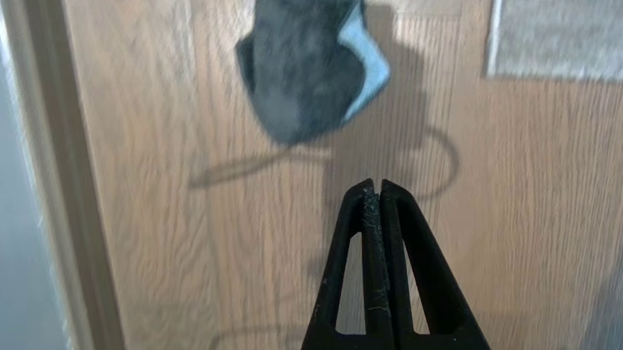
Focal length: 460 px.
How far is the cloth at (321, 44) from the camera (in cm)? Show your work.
True size ≈ 12.6 cm
Edge pixels: (239, 65), (369, 33)
Size in pixels = √((369 − 239)² + (65 − 33)²) = 134 px
Depth = focal length × true size / size in pixels = 460 × 12.6 / 134 = 43.3 cm
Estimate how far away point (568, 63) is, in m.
0.437
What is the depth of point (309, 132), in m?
0.448
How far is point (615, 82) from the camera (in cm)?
45.3
